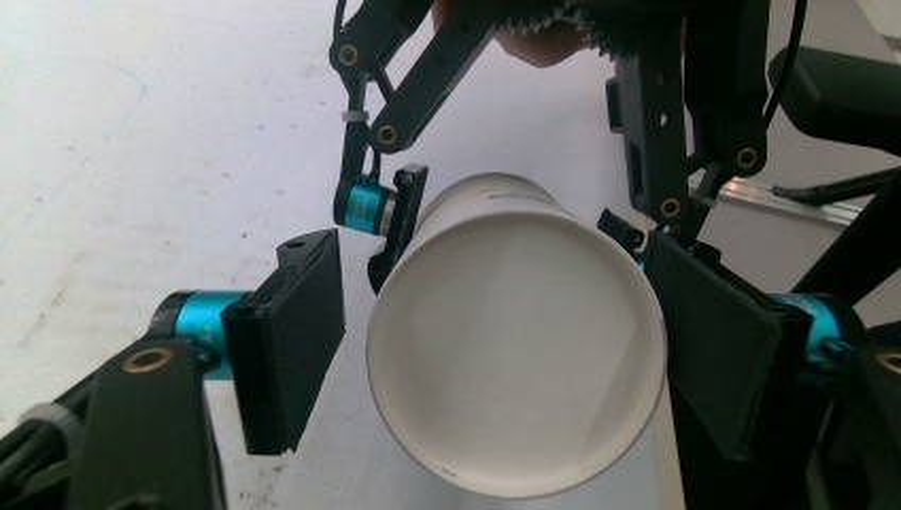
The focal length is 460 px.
1. How wide must the gripper open to fit around the white paper cup? Reply in plain English.
The width across the white paper cup works out to 52 millimetres.
2. Report the depth value at the white paper cup. Reply in plain English.
The camera sees the white paper cup at a depth of 81 millimetres.
